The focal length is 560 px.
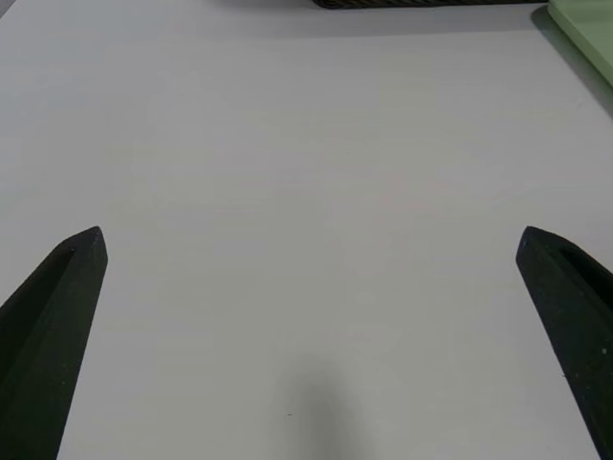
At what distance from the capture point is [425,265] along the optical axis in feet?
0.801

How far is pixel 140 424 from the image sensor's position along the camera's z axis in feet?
0.611

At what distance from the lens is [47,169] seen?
0.977ft

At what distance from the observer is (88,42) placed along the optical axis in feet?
1.358

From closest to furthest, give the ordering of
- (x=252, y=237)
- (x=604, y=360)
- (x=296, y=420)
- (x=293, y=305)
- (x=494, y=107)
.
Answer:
(x=604, y=360) < (x=296, y=420) < (x=293, y=305) < (x=252, y=237) < (x=494, y=107)

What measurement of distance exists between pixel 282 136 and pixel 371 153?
5.2 cm

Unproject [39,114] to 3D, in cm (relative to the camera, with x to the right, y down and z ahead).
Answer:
(-16.7, -7.2, 33.9)

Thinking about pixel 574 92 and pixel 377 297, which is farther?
pixel 574 92

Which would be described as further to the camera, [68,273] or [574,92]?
[574,92]

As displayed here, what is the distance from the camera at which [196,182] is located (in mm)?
287

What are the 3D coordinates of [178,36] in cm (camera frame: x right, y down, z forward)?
(-9.7, -14.5, 41.9)

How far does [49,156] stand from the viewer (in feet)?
1.004

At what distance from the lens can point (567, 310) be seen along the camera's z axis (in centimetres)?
10.5

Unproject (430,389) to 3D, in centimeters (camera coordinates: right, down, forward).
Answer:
(4.4, 5.7, 19.9)

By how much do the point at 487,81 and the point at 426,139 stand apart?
81 mm

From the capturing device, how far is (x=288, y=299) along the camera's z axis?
0.229 metres

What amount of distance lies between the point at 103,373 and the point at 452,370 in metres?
0.129

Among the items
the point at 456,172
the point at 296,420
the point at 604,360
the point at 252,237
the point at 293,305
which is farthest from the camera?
the point at 456,172

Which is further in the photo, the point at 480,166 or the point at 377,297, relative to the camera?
the point at 480,166

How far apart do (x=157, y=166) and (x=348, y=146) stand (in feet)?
0.343

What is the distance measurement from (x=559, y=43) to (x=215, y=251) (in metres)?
0.297

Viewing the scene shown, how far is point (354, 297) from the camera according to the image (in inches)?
9.07

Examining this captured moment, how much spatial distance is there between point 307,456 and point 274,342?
4.8 cm
